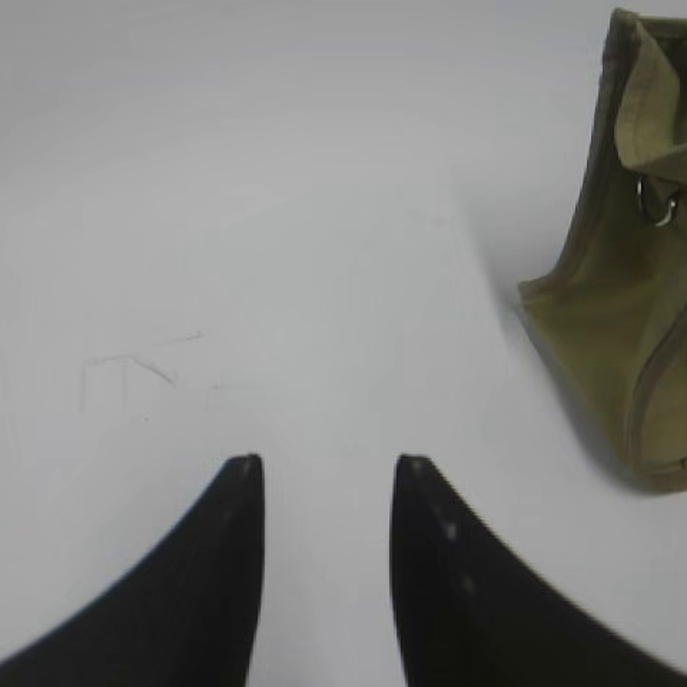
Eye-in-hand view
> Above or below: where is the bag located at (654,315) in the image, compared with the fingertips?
above
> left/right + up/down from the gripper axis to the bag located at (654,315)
right 0.148 metres; down 0.035 metres
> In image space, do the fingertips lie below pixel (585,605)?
no
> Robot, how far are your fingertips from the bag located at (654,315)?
about 0.248 metres
